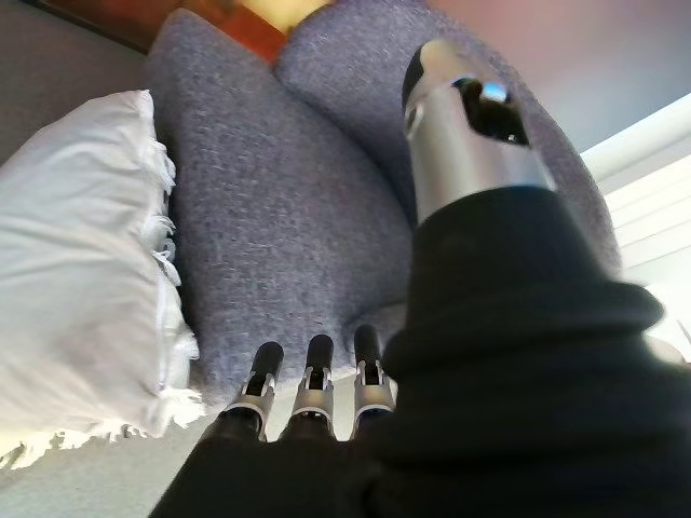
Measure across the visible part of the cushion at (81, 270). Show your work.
Actual size ≈ 33.0 cm
Endpoints: (62, 119), (103, 438)
Size in the image = sqrt((103 - 62)^2 + (438 - 119)^2) = 322 px
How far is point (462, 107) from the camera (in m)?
0.07
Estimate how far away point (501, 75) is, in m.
0.68
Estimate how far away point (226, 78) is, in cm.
48.5
